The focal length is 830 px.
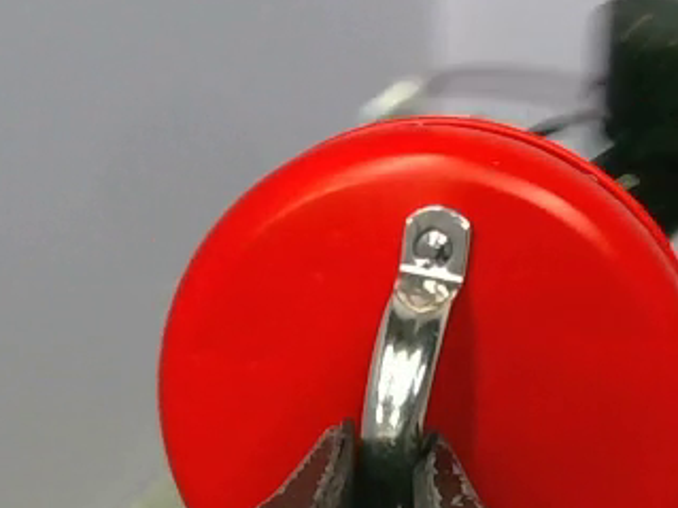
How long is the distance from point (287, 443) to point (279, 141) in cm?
62.9

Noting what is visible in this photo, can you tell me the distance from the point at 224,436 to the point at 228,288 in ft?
0.09

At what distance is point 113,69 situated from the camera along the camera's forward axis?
0.60m

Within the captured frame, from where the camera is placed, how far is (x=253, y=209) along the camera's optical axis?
0.15m

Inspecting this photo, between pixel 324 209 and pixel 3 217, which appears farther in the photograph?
pixel 3 217

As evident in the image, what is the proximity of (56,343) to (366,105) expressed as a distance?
0.40 m

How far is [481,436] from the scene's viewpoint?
146 millimetres

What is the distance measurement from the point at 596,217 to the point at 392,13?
0.75m

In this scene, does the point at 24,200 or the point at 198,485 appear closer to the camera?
the point at 198,485

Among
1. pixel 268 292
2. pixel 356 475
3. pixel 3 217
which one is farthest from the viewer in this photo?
pixel 3 217

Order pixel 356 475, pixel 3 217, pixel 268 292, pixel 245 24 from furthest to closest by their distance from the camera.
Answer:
pixel 245 24
pixel 3 217
pixel 268 292
pixel 356 475

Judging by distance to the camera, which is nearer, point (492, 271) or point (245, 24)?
point (492, 271)

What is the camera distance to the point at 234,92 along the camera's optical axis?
2.296 ft

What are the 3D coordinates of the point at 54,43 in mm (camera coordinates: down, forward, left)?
(-128, 552, 175)

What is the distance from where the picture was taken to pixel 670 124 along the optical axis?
14.17 inches

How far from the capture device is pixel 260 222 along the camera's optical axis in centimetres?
15.0

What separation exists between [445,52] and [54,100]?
466mm

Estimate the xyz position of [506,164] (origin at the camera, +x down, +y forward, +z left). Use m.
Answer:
(-0.015, 0.141, -0.029)

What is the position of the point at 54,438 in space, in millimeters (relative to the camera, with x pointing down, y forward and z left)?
(140, 636, 213)

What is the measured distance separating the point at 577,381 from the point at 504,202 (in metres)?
0.03

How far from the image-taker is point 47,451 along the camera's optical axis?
0.63 m

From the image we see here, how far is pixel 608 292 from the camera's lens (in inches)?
5.43

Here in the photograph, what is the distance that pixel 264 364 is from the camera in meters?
0.15
